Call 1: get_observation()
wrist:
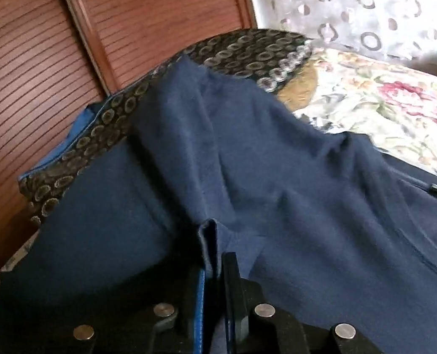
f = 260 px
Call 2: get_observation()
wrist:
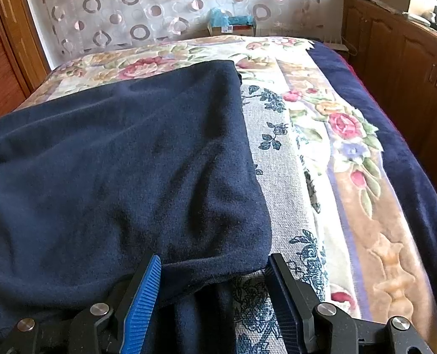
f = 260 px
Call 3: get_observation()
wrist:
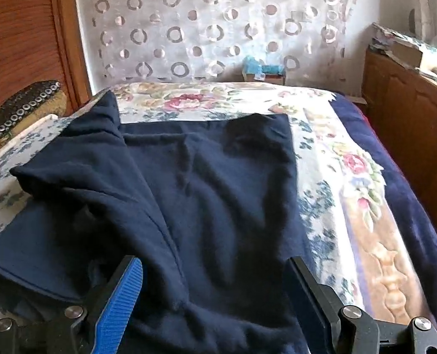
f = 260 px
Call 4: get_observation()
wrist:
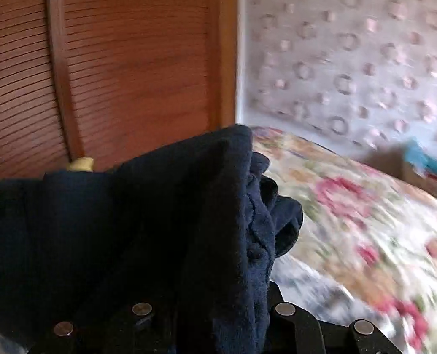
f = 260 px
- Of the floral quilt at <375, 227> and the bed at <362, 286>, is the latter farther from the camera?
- no
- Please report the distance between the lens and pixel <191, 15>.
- 98.9cm
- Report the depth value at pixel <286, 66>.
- 191.3cm
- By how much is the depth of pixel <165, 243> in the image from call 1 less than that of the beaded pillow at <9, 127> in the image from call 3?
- 25.7cm
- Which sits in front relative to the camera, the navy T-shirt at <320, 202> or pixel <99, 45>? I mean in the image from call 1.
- the navy T-shirt at <320, 202>
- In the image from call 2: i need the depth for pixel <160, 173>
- 18.2cm
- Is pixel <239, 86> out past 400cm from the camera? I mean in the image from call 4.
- no
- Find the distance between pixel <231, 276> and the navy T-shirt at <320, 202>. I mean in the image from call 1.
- 10.2cm
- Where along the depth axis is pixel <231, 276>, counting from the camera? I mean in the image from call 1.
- 10.1cm
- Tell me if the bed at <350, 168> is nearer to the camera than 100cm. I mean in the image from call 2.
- yes
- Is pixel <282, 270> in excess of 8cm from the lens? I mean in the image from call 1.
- yes
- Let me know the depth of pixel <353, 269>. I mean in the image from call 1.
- 13.8cm
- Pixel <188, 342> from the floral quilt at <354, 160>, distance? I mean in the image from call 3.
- 85.8cm
